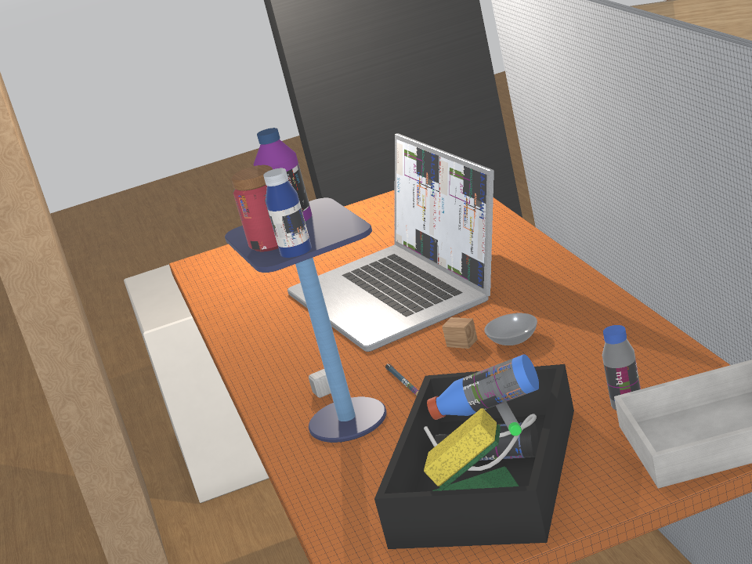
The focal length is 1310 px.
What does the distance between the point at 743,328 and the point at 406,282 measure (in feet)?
1.912

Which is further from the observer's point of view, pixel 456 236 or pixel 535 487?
pixel 456 236

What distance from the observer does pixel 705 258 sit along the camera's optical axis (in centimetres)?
218.0

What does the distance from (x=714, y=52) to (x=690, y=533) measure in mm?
1128

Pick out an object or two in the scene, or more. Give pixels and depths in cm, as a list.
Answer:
- sponge (462, 449): 158.8 cm
- charger (319, 384): 201.9 cm

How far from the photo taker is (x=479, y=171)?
217.2 centimetres

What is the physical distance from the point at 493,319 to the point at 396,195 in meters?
0.468

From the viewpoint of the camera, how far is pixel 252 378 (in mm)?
2145

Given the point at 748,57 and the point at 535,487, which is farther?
the point at 748,57

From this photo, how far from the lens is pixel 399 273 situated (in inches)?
93.33

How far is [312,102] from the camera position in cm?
292.9

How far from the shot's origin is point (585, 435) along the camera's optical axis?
5.771ft

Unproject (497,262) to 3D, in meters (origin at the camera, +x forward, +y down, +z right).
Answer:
(2.348, -0.036, 0.217)

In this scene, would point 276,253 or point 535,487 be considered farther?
point 276,253

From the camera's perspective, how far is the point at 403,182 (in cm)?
243.3

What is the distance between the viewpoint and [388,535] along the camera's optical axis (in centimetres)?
161.5

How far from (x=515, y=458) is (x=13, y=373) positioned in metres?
3.026

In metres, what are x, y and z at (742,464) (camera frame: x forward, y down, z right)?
(1.613, 0.225, 0.451)
